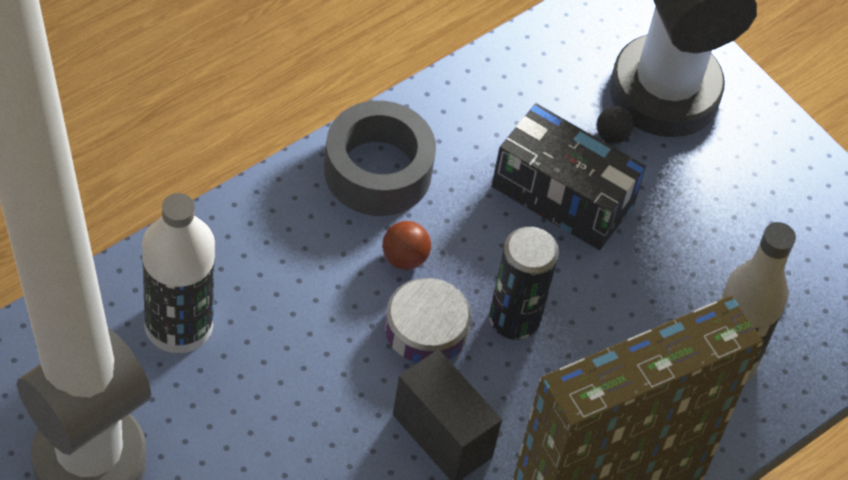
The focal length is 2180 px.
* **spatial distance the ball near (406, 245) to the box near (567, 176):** 0.18 m.
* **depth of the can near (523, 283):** 2.10 m.
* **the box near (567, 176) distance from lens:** 2.22 m.
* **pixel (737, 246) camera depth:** 2.28 m.
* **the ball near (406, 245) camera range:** 2.19 m.
